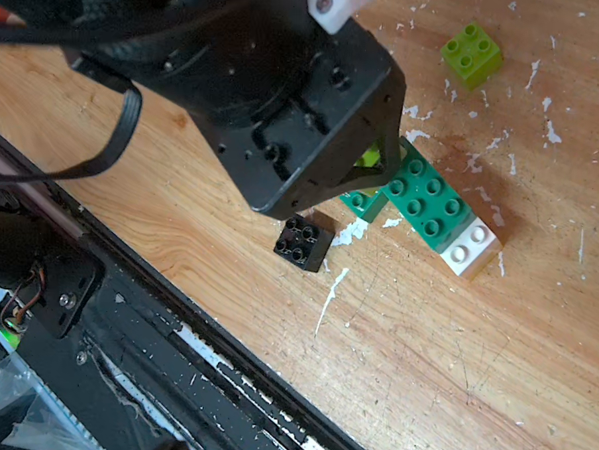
[request] Please determine whether the point at (237,374) is closer to the camera than the point at (378,323). True or false?
[reply] false
[request] which one is more distant the point at (93,355) or the loose lime brick at (471,55)
[reply] the point at (93,355)
[request] Give the depth of the point at (305,418) relative to the camera.
[reply] 336 mm
